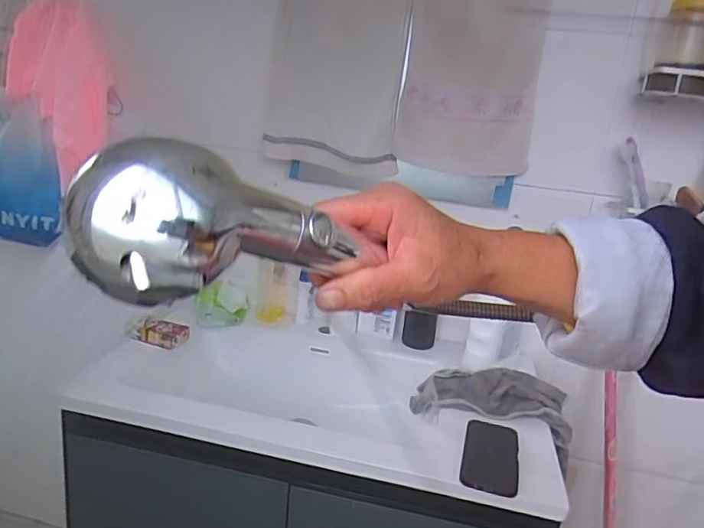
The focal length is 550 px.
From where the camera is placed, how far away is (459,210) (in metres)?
1.188

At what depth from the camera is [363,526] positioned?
829 mm

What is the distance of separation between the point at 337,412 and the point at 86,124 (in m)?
0.833

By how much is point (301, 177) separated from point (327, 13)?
0.349 m

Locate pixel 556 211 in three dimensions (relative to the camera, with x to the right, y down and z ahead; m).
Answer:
(0.437, -0.112, 1.166)

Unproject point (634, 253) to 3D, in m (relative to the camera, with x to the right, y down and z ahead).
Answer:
(0.173, -0.006, 0.334)

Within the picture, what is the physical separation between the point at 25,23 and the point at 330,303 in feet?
4.004

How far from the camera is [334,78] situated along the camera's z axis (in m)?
1.363

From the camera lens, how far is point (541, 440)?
0.926 meters

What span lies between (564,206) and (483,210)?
6.55 inches

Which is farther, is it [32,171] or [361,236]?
[32,171]

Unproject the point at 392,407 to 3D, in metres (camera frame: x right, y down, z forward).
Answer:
(0.087, 0.303, 1.156)

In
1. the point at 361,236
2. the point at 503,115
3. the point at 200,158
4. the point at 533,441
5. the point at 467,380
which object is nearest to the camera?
the point at 200,158

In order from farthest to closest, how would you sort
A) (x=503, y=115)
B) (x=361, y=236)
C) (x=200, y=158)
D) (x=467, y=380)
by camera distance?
(x=503, y=115) → (x=467, y=380) → (x=361, y=236) → (x=200, y=158)

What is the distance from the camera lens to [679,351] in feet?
1.132

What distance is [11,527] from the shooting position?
1.634m

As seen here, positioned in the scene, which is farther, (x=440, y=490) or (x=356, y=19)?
(x=356, y=19)

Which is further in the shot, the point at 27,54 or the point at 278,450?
the point at 27,54

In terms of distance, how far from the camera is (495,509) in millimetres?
767

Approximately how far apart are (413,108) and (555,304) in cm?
84.8

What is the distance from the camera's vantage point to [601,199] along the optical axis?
113.5 cm

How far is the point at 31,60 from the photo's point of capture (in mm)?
1166

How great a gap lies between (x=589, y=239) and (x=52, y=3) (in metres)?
1.222
